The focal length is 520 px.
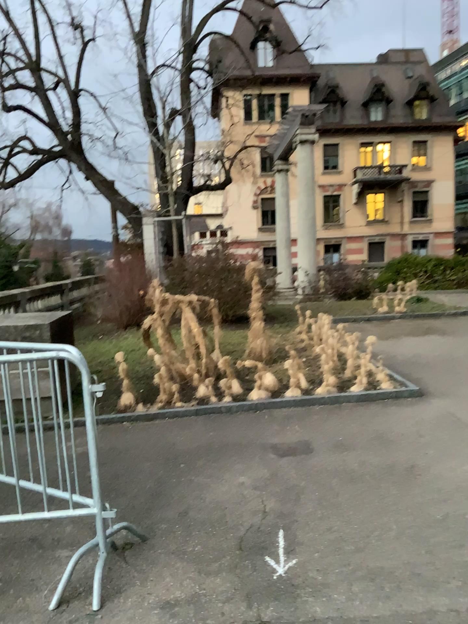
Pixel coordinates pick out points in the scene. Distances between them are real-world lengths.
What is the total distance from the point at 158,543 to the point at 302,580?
824 mm

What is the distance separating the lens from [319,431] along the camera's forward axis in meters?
4.46

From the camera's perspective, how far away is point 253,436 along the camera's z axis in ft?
14.5

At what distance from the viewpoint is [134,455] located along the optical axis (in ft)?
13.4

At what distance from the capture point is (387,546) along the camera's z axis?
2604 mm

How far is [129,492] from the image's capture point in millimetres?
3432

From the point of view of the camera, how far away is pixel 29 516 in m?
2.50

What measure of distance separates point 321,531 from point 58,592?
135 cm

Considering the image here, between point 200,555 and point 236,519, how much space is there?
397mm

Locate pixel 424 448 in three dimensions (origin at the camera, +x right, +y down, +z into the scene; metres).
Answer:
(1.41, 1.06, 3.83)

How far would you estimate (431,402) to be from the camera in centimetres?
499

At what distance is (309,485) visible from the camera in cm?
339

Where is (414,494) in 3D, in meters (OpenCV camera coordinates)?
(1.09, 1.14, 3.12)

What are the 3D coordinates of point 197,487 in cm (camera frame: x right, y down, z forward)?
(-24, 122, 346)

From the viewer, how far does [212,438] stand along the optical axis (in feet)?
14.5
